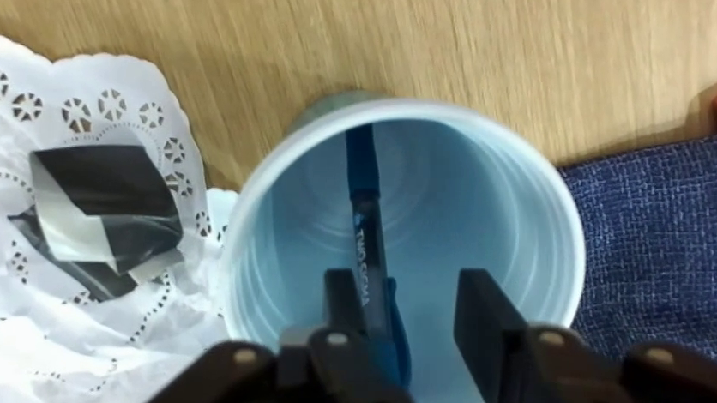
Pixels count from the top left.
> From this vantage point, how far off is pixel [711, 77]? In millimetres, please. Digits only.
299
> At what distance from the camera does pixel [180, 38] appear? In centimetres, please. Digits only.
25.2
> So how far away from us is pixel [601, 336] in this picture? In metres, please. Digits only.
0.323
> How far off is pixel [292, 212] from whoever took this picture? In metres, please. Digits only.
0.271
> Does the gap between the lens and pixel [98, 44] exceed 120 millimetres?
Yes.
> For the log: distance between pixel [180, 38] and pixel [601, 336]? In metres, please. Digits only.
0.244
